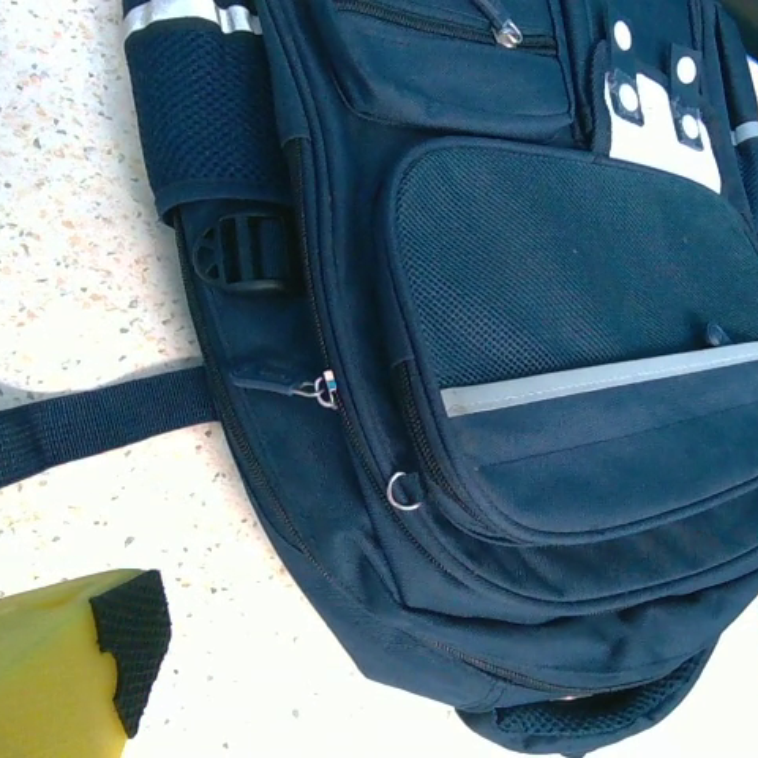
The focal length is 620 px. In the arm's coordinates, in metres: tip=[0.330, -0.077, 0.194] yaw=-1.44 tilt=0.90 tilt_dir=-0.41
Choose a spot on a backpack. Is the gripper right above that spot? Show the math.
Backpack: at (507, 378)
Where the gripper would land: (213, 562)
Error right in the picture ≈ 0.068 m
Error up in the picture ≈ 0.064 m
Picture right, in the arm's axes = (cos(yaw), sin(yaw)) = (cos(-1.44), sin(-1.44)) = (0.130, -0.991)
Picture up, in the arm's axes = (-sin(yaw), cos(yaw)) = (0.991, 0.130)
Move = error right * picture right + error up * picture up = 0.068 * (0.130, -0.991) + 0.064 * (0.991, 0.130) = (0.072, -0.059) m
New position = tip + move = (0.330, -0.077) + (0.072, -0.059) = (0.402, -0.136) m
Distance to move = sqrt(0.072^2 + (-0.059)^2) = 0.093 m
Lined up (within 0.02 m)? 0.093 >= 0.02, so no
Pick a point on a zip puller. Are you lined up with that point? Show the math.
Zip puller: at (507, 32)
Where the gripper would land: (213, 562)
Error right in the picture ≈ 0.080 m
Error up in the picture ≈ 0.223 m
Picture right, in the arm's axes = (cos(yaw), sin(yaw)) = (cos(-1.44), sin(-1.44)) = (0.130, -0.991)
Picture up, in the arm's axes = (-sin(yaw), cos(yaw)) = (0.991, 0.130)
Move = error right * picture right + error up * picture up = 0.080 * (0.130, -0.991) + 0.223 * (0.991, 0.130) = (0.231, -0.050) m
New position = tip + move = (0.330, -0.077) + (0.231, -0.050) = (0.561, -0.127) m
Distance to move = sqrt(0.231^2 + (-0.050)^2) = 0.236 m
Lined up (within 0.02 m)? 0.236 >= 0.02, so no
